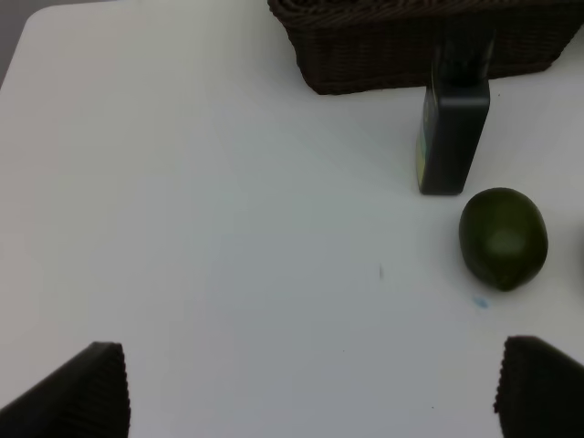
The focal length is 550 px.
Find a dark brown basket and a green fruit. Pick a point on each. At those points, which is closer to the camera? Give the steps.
Dark brown basket: pixel (356, 46), depth ≈ 46.1 cm
Green fruit: pixel (502, 230), depth ≈ 37.1 cm
Compare the depths: 37.1 < 46.1
Answer: green fruit
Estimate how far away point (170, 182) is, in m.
0.465
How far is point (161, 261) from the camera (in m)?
0.421
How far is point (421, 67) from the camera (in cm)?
49.4
